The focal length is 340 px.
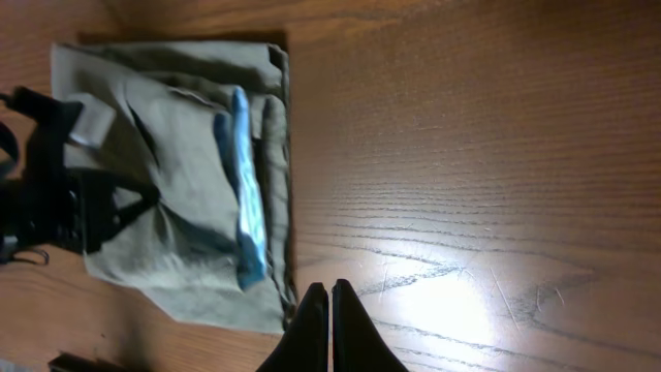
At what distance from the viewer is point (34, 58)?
0.416 meters

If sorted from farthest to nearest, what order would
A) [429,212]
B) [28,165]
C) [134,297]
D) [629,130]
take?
[134,297] > [28,165] > [429,212] > [629,130]

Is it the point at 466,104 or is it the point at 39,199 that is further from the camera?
the point at 39,199

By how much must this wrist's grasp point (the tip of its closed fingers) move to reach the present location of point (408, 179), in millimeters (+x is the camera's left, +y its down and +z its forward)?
(-61, -39, 158)

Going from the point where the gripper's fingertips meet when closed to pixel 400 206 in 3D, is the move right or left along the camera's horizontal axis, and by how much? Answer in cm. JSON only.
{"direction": "right", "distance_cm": 5.7}

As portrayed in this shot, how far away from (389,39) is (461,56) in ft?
0.165

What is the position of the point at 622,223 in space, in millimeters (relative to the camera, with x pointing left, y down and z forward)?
(-181, 24, 203)

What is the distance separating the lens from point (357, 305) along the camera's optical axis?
0.254 feet

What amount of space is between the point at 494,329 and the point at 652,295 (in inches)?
3.77

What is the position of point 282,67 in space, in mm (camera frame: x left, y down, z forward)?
(37, -96, 276)

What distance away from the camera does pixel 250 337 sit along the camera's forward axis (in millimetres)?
360

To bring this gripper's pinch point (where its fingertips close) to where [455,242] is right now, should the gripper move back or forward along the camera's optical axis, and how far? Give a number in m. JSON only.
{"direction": "forward", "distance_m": 0.153}

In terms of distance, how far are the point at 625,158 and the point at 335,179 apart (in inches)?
7.43

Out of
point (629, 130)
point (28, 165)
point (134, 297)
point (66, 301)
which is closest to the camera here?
point (629, 130)

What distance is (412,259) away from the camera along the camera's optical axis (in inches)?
10.41

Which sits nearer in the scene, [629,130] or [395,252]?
[629,130]

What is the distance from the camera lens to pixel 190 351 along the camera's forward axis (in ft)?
1.344

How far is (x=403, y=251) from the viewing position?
0.266m

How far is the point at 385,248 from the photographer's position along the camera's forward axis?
0.272 m

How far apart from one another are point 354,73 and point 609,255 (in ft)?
0.682

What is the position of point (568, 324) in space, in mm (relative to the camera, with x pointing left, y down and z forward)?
(-165, 96, 227)

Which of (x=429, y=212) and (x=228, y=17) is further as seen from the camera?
(x=228, y=17)

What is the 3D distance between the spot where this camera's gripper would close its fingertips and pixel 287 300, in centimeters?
24.3

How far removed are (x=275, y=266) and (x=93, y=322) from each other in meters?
0.371

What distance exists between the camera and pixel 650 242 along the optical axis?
0.199 metres

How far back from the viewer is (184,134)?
30.9cm

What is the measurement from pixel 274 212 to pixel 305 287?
0.252 ft
